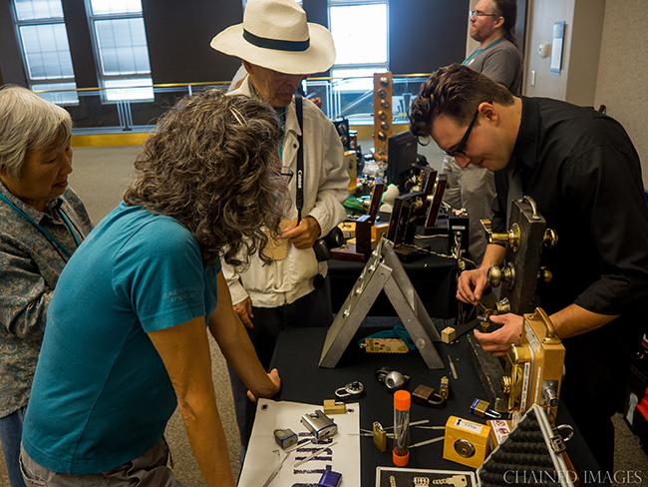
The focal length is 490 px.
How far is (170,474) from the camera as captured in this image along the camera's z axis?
3.64 feet

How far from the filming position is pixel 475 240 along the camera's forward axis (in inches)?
122

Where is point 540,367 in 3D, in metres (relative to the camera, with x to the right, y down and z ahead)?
(0.42, 0.24, 0.96)

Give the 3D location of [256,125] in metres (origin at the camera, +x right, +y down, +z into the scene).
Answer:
(-0.13, -0.23, 0.94)

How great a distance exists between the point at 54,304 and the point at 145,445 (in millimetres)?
354

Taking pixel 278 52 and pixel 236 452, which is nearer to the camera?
pixel 278 52

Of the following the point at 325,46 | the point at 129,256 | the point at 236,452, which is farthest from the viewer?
the point at 236,452

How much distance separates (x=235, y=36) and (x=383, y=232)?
49.2 inches

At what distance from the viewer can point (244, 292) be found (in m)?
1.72

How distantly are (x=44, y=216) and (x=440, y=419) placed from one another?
1222mm

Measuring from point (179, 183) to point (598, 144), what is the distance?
106cm

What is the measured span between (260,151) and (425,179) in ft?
7.08

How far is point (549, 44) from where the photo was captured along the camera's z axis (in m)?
4.99

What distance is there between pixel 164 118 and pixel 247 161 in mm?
215

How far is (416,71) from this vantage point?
33.4 ft

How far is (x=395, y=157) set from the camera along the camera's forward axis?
3348 millimetres

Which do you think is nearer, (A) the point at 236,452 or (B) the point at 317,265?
(B) the point at 317,265

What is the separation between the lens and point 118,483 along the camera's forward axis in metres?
1.02

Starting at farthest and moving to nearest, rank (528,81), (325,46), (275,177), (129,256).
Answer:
(528,81) > (325,46) > (275,177) > (129,256)

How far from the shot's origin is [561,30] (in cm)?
433

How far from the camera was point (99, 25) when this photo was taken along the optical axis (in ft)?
35.4

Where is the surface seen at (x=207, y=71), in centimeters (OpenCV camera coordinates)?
(-249, -369, 1054)
